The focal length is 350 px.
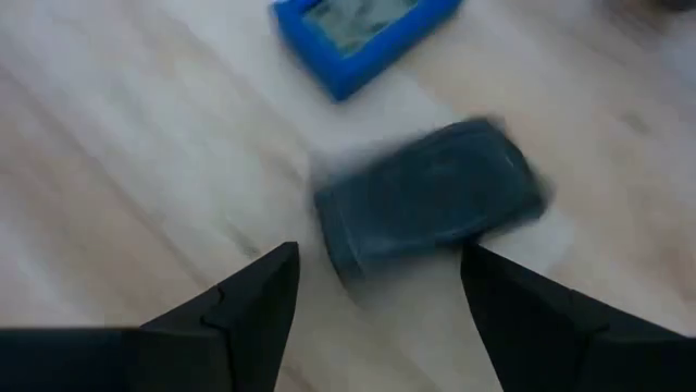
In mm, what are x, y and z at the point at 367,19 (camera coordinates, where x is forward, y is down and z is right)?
(112, -57, 6)

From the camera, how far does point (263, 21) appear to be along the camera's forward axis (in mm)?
125

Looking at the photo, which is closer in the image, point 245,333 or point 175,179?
point 245,333

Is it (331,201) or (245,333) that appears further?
(331,201)

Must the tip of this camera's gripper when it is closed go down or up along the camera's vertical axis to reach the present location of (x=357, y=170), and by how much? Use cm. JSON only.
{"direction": "up", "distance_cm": 2.7}

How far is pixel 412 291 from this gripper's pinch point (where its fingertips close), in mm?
15

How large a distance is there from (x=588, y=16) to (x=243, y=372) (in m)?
0.162

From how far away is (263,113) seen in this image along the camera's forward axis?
0.119 metres

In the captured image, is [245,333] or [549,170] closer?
[245,333]

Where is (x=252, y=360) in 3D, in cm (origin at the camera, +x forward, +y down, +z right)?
(7.0, 3.2, -1.9)

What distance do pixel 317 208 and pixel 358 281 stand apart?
0.026 meters

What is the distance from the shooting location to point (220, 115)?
0.388ft

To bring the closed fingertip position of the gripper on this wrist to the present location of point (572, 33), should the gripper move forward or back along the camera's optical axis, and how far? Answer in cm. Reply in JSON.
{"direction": "forward", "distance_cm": 2.0}

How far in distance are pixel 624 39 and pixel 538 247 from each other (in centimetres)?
8.6

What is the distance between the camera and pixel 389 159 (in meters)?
0.104

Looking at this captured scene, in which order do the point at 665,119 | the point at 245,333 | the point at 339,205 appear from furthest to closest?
1. the point at 665,119
2. the point at 339,205
3. the point at 245,333

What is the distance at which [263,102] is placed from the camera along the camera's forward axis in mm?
120

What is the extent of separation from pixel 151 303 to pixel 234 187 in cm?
4.3

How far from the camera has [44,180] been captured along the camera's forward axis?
11.2cm

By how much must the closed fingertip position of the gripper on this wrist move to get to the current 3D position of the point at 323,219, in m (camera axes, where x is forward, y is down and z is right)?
(-0.002, -0.012, -0.018)

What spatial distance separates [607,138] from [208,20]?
0.147m

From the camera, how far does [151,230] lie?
11.1 centimetres

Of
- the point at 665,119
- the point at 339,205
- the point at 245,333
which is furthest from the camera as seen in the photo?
the point at 665,119

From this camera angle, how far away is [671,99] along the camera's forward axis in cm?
12.7

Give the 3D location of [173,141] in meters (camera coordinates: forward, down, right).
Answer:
(0.116, -0.019, -0.058)

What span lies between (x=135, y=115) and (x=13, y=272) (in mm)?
60

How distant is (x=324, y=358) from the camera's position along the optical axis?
0.107m
